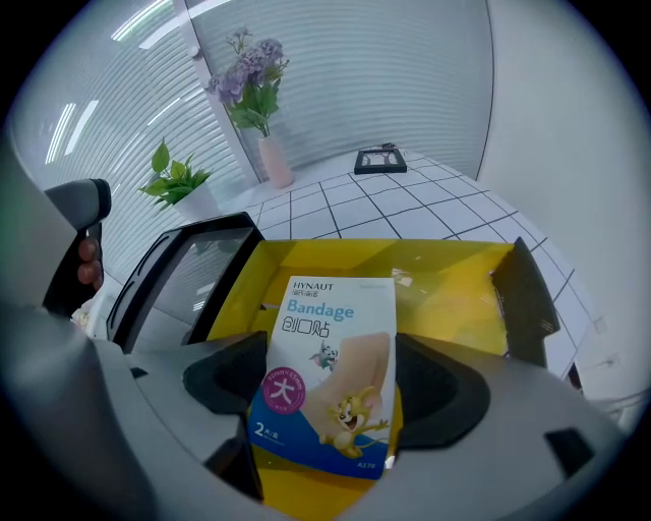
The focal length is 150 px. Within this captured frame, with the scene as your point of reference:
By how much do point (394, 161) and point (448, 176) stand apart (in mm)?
126

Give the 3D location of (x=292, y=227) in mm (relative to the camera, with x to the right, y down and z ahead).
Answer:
(-55, -50, 238)

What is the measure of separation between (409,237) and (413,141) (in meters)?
0.554

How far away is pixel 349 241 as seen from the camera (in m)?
0.135

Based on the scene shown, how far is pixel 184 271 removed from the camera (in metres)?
0.136

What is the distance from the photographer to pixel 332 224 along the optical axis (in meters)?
0.219

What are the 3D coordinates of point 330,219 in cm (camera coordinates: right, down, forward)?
(0.5, -6.0, 22.8)

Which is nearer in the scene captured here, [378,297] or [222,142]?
[378,297]

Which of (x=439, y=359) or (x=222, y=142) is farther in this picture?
(x=222, y=142)

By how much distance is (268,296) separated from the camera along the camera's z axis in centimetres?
16.5

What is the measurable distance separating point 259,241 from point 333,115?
466mm

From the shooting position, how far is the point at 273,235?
23.8 cm

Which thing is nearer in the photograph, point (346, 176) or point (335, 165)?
point (346, 176)

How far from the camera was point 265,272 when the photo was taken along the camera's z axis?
0.167 m

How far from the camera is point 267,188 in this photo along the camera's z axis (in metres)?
0.386

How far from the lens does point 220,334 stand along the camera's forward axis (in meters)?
0.105

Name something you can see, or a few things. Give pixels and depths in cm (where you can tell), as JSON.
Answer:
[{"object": "yellow container", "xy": [449, 295], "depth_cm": 11.6}, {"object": "small package", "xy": [329, 356]}]

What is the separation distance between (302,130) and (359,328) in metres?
0.521
